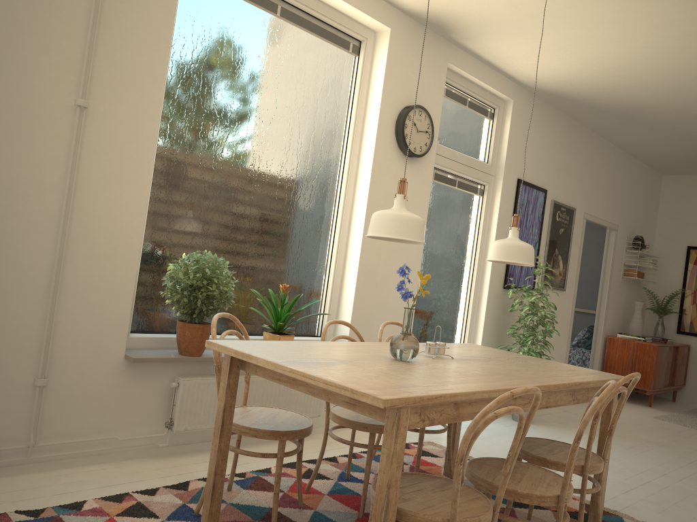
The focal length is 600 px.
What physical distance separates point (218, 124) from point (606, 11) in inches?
98.1

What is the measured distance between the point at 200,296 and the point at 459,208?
105 inches

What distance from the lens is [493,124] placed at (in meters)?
5.28

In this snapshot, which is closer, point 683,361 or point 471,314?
point 471,314

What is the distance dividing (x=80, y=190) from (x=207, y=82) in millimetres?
1002

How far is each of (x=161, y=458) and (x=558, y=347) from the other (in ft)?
14.7

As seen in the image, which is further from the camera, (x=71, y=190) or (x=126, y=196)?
(x=126, y=196)

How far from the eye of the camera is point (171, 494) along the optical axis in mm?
2647

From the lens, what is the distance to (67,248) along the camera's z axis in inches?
107

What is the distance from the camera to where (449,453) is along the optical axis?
327 centimetres

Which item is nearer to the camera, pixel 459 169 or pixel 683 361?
pixel 459 169

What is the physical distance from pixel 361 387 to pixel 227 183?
206 centimetres

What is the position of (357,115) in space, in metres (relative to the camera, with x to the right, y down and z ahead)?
(0.06, -0.97, 4.14)

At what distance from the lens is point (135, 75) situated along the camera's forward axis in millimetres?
2873

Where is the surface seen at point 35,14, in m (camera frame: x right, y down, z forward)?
(-1.32, -1.02, 2.55)

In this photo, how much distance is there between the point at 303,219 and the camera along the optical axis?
3.92 meters

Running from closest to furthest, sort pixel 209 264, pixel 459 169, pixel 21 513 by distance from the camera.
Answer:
1. pixel 21 513
2. pixel 209 264
3. pixel 459 169

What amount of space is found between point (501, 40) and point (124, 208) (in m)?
2.99

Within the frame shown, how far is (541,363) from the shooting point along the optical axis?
2.98 meters

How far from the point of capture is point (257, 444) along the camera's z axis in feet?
11.6

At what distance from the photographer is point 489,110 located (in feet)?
17.2

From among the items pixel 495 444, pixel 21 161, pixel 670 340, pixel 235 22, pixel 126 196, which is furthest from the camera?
pixel 670 340

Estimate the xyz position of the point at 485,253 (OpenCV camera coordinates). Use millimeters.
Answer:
(1204, -30, 5299)
